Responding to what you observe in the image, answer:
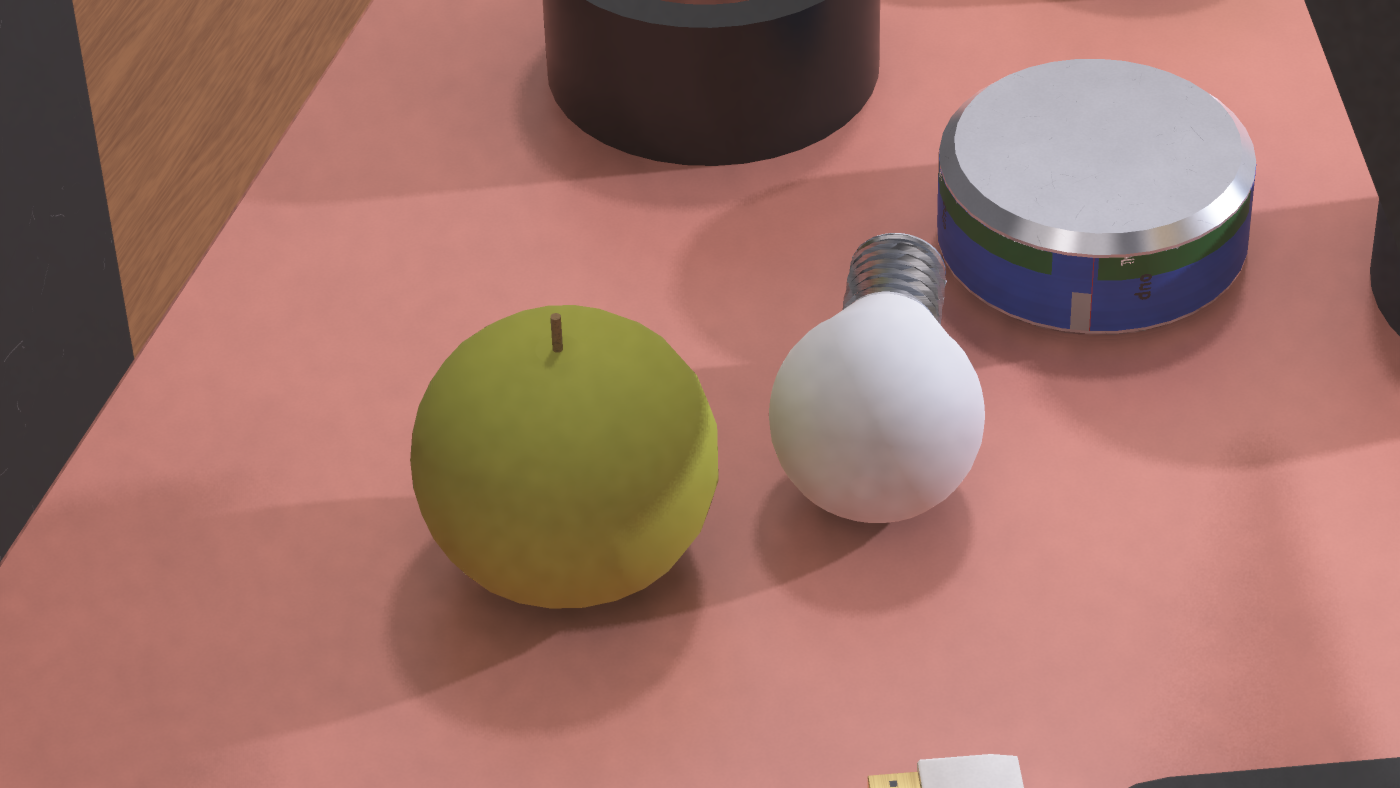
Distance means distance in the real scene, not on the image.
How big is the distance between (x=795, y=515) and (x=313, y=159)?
0.203 meters

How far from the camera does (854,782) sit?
2.735 ft

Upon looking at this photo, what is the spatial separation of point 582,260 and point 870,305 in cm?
11.8

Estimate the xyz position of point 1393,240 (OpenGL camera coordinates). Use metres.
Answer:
(0.182, 0.040, -0.937)

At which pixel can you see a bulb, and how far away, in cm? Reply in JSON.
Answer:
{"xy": [880, 393], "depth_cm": 86.3}

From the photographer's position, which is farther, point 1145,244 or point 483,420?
point 1145,244

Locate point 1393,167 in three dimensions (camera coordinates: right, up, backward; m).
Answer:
(0.154, 0.050, -0.793)

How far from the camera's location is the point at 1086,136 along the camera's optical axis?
3.148 ft

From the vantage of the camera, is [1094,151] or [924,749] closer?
[924,749]

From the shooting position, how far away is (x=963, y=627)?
2.857ft

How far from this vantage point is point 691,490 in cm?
85.0

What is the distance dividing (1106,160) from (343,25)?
1676mm

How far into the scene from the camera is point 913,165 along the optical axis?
1009 millimetres

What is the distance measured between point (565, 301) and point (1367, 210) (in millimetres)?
224

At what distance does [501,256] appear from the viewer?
98.3 centimetres

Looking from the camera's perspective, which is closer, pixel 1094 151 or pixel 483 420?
pixel 483 420

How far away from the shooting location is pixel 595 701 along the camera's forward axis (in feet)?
2.806

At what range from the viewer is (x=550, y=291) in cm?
97.1
